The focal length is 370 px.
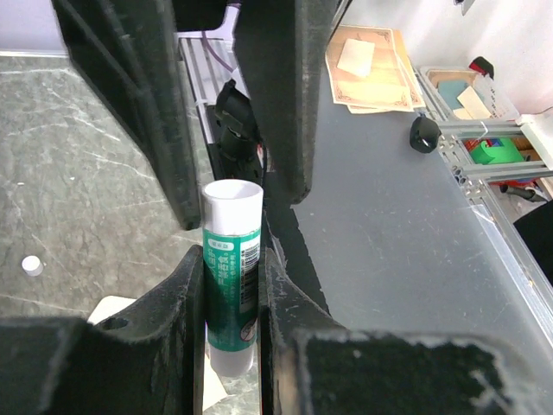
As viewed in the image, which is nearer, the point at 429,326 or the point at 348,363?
the point at 348,363

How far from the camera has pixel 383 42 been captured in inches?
36.46

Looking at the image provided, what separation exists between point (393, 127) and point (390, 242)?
11.36 inches

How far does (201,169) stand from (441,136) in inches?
21.60

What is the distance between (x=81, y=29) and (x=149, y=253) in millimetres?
432

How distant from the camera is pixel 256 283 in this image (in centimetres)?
10.2

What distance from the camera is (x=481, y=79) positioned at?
148.9cm

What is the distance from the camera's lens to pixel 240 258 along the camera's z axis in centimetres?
11.6

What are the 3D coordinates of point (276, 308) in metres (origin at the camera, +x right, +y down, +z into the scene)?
(0.000, 0.023, 0.085)

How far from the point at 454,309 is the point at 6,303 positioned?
0.654m

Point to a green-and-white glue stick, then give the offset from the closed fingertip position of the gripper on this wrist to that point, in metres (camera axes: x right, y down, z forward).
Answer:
(232, 285), offset (0.004, 0.003, -0.048)

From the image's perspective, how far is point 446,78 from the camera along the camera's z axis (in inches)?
56.75

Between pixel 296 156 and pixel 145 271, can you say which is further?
pixel 145 271

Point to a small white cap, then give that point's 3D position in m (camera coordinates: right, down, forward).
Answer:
[32,264], at (-0.302, 0.071, 0.438)

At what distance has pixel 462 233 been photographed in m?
0.727

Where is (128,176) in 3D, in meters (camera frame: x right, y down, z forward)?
(-0.229, -0.047, 0.560)

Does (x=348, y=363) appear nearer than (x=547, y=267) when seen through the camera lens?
Yes

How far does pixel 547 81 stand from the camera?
6.249 feet

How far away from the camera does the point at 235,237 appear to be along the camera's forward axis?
0.374 ft
